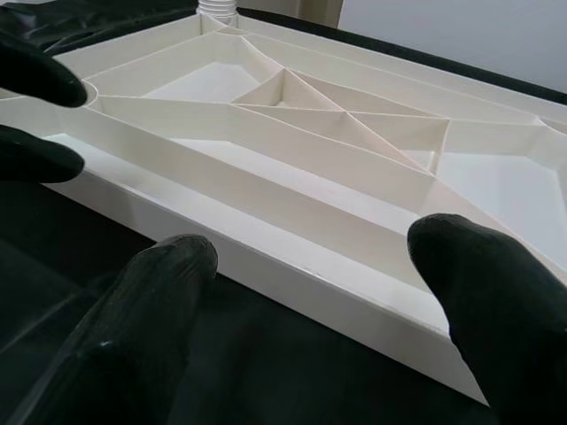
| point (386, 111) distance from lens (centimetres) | 30 |
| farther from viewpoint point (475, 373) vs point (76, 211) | point (76, 211) |
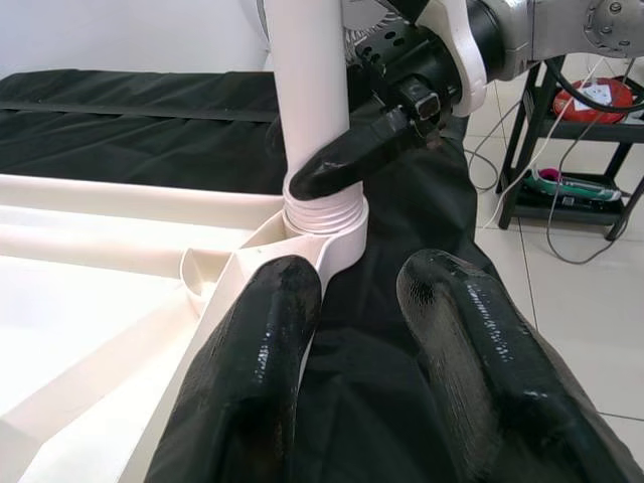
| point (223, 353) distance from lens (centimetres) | 6 |
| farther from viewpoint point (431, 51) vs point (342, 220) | point (342, 220) |
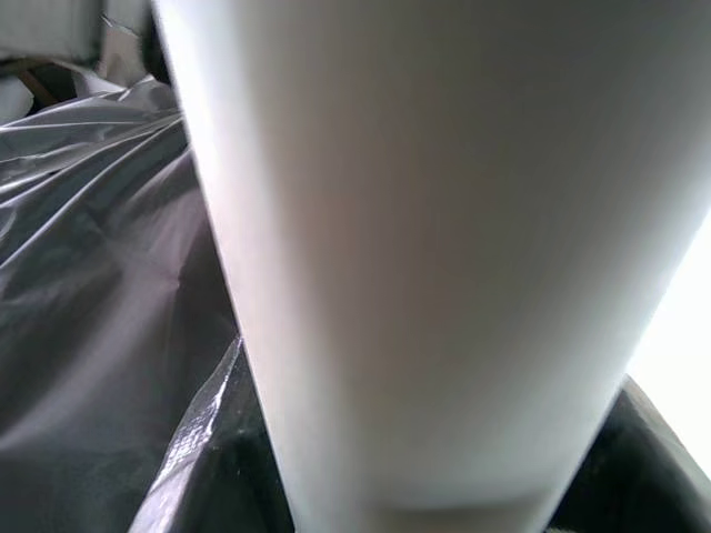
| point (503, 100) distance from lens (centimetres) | 4 |
